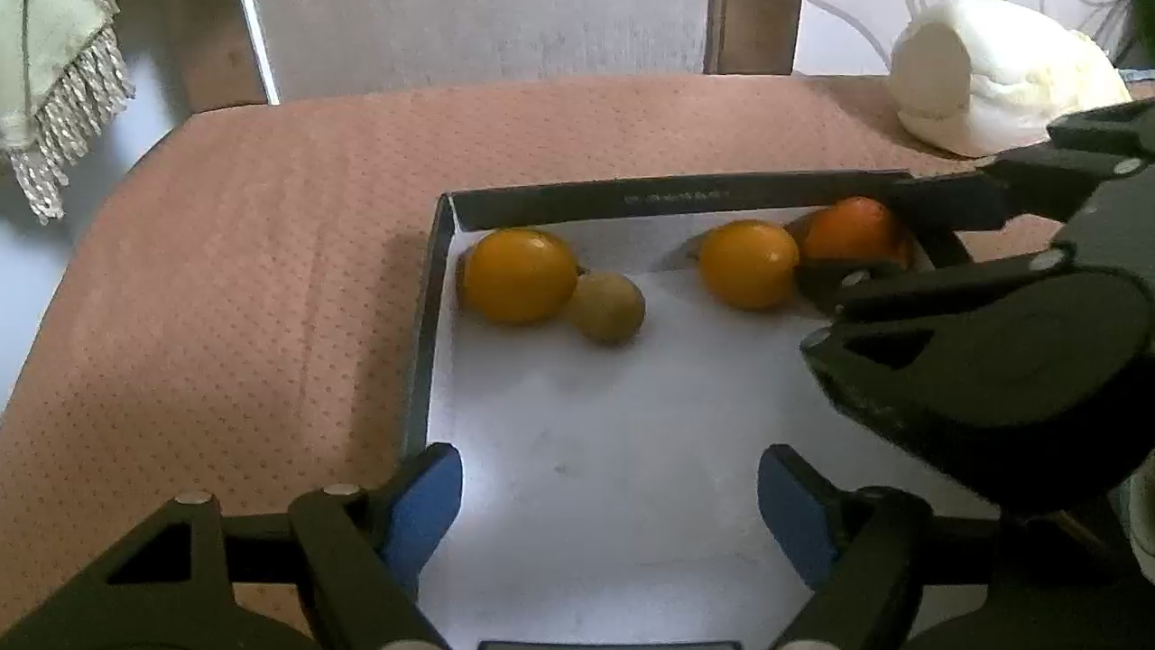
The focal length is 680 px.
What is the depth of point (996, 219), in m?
0.17
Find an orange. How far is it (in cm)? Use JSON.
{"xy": [745, 261], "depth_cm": 22.3}
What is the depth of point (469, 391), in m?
0.21
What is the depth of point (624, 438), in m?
0.20
